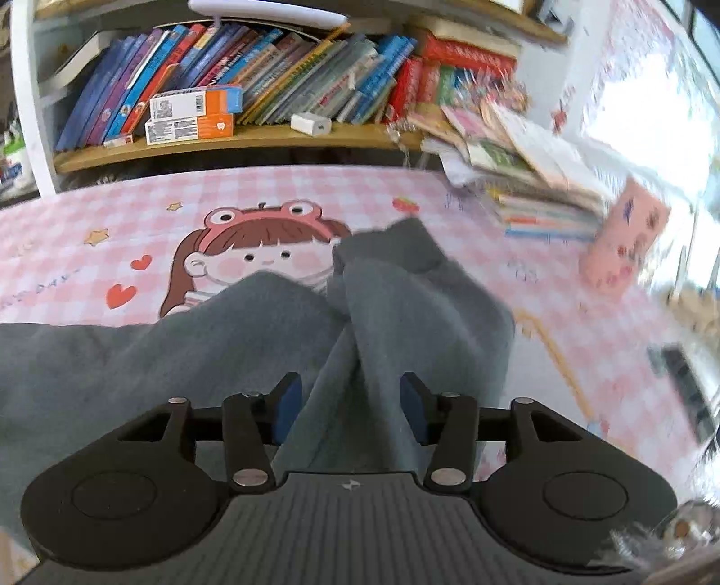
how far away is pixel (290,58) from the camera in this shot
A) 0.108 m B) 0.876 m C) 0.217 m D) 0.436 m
D
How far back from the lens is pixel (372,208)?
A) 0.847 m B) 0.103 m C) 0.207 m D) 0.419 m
D
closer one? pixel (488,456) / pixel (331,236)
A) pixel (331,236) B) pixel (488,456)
B
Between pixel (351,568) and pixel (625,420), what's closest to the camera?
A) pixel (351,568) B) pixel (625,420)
A
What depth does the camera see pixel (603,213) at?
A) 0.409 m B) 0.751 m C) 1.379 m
A
